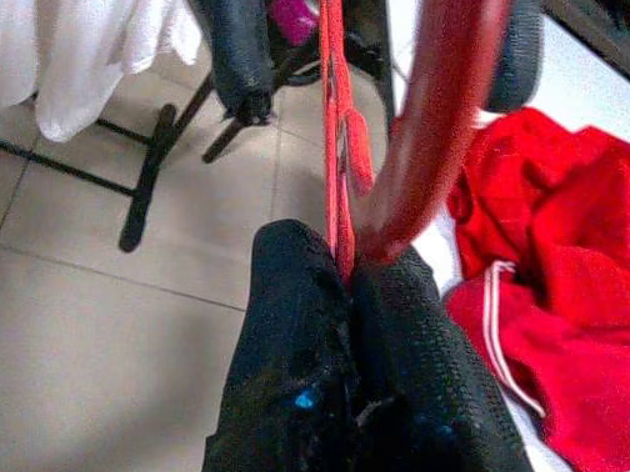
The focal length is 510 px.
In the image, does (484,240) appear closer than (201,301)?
Yes

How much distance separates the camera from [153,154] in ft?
3.215

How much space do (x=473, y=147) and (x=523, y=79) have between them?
39.7 cm

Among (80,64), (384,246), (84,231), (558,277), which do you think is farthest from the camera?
(84,231)

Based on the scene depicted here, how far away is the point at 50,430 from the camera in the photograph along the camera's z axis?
813 mm

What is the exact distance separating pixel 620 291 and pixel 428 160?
423 mm

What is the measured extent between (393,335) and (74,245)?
0.953m

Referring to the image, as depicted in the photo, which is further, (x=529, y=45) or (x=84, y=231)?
(x=84, y=231)

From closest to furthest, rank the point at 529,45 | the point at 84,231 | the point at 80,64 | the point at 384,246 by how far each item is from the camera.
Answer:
the point at 384,246 → the point at 529,45 → the point at 80,64 → the point at 84,231

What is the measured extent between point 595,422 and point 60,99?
0.750 m

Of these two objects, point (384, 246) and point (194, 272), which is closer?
point (384, 246)

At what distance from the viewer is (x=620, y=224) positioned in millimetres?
438

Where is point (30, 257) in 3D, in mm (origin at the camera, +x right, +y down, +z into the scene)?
(-492, 38, 865)

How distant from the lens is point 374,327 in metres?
0.065

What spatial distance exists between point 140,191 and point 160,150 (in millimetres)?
92

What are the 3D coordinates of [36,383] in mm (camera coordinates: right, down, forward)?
(-450, 239, 819)

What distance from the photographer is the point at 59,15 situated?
65.4 cm

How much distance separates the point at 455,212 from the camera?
467 mm

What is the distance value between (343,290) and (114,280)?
0.931 m

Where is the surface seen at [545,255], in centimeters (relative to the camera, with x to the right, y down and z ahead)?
(19.1, 1.6, 42.9)

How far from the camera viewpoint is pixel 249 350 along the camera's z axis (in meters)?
0.063

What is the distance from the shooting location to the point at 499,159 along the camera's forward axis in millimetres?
463

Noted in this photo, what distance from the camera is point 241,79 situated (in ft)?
0.362
